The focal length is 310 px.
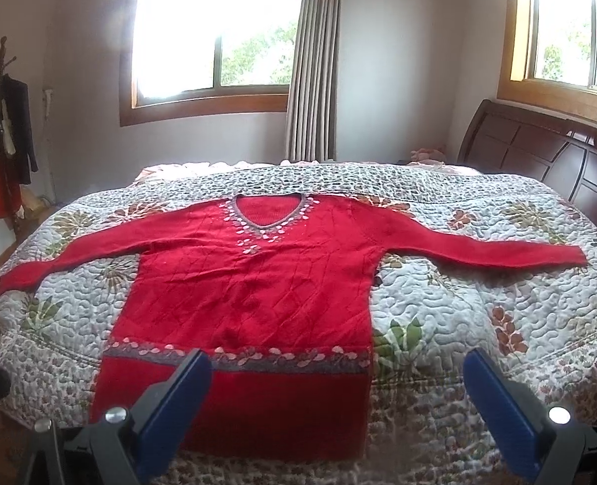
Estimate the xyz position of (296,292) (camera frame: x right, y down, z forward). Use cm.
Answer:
(-0.4, 7.2, 44.1)

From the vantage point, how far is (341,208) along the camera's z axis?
660mm

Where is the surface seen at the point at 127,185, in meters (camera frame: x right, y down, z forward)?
(-1.508, -0.519, 2.353)

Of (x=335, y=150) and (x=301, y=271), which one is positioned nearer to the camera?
(x=301, y=271)

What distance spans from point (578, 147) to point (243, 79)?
2.214 m

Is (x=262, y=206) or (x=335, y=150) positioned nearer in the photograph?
(x=262, y=206)

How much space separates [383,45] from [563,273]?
6.775 feet

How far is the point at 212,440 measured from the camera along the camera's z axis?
0.971 feet

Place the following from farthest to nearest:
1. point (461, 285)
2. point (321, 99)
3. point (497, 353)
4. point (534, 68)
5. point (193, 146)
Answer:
1. point (193, 146)
2. point (321, 99)
3. point (534, 68)
4. point (461, 285)
5. point (497, 353)

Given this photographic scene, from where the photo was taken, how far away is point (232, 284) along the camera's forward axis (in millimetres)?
463

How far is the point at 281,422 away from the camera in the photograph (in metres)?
0.308

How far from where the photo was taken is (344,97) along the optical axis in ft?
6.587

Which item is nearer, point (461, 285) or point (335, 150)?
point (461, 285)

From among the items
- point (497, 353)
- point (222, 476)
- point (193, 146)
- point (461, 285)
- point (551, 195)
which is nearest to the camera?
point (222, 476)

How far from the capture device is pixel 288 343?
0.367m

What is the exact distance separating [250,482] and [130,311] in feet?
1.016

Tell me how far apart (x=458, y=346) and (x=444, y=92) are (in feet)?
7.615

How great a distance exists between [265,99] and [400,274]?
2.040 meters

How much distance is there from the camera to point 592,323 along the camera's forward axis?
29.9 centimetres

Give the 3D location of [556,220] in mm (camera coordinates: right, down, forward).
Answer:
(621, -69, 544)

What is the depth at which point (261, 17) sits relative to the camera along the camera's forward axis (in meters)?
1.864

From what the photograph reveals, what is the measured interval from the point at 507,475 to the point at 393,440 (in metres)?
0.169

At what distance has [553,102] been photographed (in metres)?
1.010
